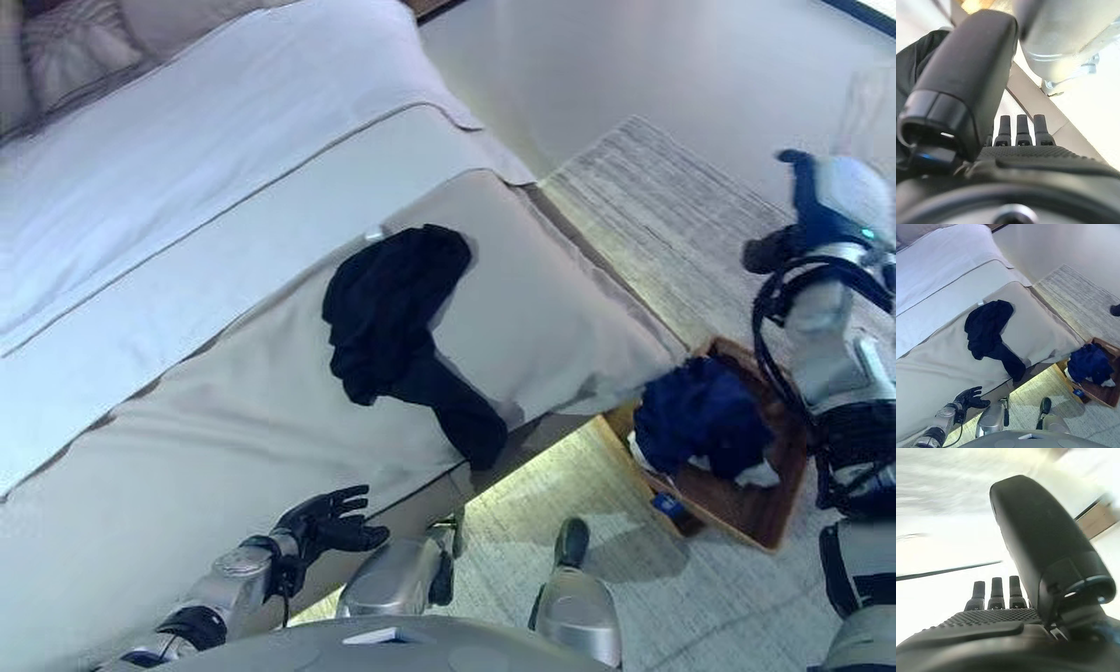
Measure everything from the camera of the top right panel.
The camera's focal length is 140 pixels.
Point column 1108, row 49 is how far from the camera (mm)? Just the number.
622
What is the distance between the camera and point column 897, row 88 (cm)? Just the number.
31.0
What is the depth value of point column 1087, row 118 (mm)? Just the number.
666
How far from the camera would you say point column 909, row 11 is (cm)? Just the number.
43.5
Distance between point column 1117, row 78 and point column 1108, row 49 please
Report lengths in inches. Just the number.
5.2
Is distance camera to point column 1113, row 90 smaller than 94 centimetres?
yes
